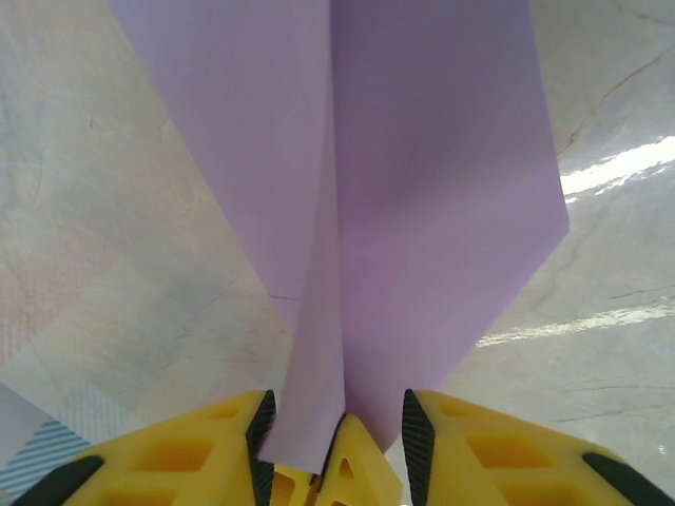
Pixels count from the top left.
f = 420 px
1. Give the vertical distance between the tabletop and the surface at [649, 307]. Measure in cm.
0.0 centimetres.
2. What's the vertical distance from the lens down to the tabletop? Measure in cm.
10.1 centimetres.
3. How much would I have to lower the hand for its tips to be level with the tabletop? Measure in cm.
5.8 centimetres.
